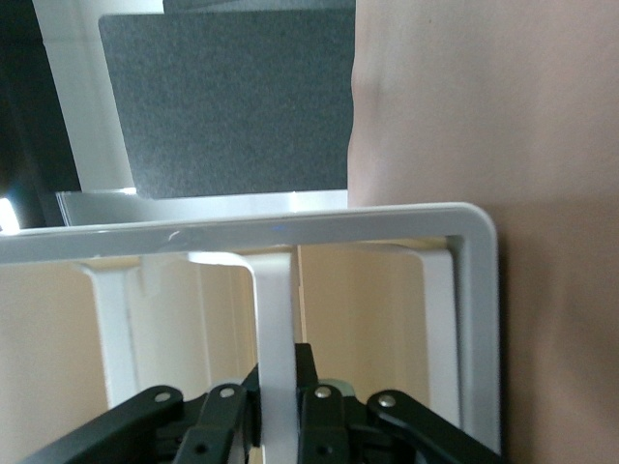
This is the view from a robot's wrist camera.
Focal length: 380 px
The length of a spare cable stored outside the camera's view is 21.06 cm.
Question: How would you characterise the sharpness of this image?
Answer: The image is somewhat soft and slightly blurred.

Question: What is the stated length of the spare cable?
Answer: 21.06 cm

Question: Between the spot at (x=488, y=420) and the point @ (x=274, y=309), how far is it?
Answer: 10.5 centimeters.

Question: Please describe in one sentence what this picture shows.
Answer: A black robotic gripper is positioned in front of a pale rack-like frame with rounded corners and upright bars, with a dark grey textured panel and a plain beige-pink surface beyond it.

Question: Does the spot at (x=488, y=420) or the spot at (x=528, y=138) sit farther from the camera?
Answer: The spot at (x=488, y=420).

